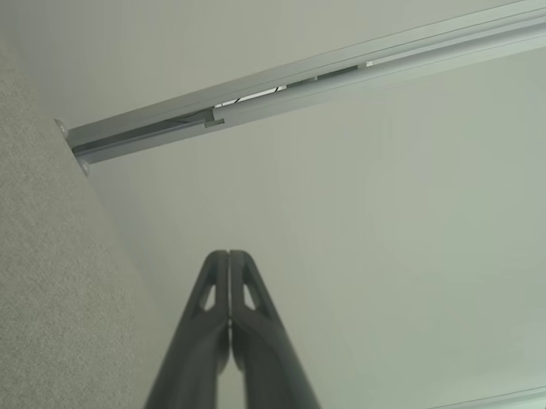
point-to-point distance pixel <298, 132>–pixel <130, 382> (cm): 49.4
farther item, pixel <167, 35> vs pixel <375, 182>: pixel <375, 182>
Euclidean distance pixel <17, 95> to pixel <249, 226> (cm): 51.8
